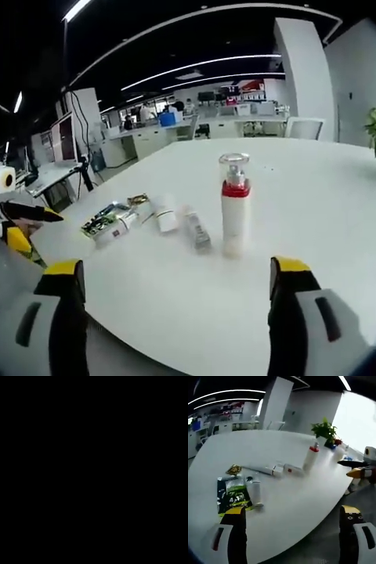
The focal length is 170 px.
Question: what is distance of the green-black sachet at (x=98, y=223) to the camera
[a] 40.9 cm
[b] 88.2 cm
Answer: a

Question: How far away from the viewer does the small grey-white box at (x=198, y=230) sit?
[a] 58.4 cm
[b] 29.6 cm
[c] 15.0 cm
Answer: b

Question: How far does the point at (x=188, y=221) lie from the point of view of this shot?
[a] 33.1 cm
[b] 21.2 cm
Answer: a

Question: which one closer to camera, the point at (x=273, y=197) or the point at (x=243, y=86)?
[a] the point at (x=273, y=197)
[b] the point at (x=243, y=86)
Answer: a

Question: Measure how far the point at (x=243, y=86) and the point at (x=141, y=121) are from each other.
[a] 676.7 cm
[b] 111.9 cm
[c] 203.9 cm
[d] 371.4 cm
Answer: d

Question: What distance separates the point at (x=141, y=121) from the camera?
[a] 1640.5 cm
[b] 229.6 cm
[c] 442.2 cm
[d] 851.7 cm
Answer: c

Question: what depth is the point at (x=116, y=139) at
[a] 1534.4 cm
[b] 739.9 cm
[c] 356.8 cm
Answer: c

